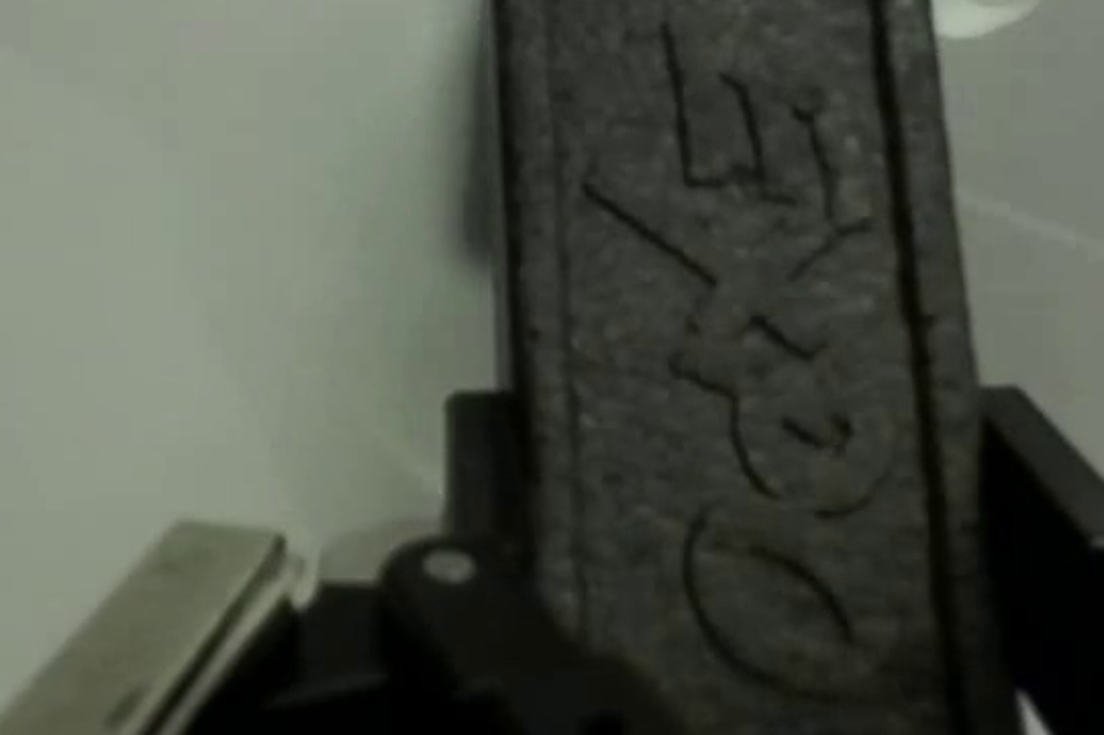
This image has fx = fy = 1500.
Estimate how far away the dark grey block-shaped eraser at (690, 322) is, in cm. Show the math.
Real size ≈ 4.6 cm
Edges: (506, 345), (962, 289)
Size in pixels = √((962 - 506)² + (345 - 289)²) = 459 px
Distance = focal length · real size / size in pixels = 1500 · 4.6 / 459 = 15.0 cm
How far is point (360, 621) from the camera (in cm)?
12.3
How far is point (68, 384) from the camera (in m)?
0.233
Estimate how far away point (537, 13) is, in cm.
16.2
